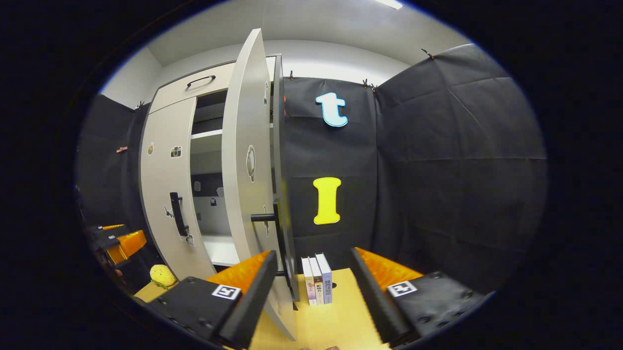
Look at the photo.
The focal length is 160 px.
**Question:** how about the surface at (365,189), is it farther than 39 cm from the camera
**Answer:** yep

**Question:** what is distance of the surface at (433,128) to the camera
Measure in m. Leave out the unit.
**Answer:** 0.534

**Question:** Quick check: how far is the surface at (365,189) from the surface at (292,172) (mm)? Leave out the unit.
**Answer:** 472

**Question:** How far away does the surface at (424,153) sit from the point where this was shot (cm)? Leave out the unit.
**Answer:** 61.1

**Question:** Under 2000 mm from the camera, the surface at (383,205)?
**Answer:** yep

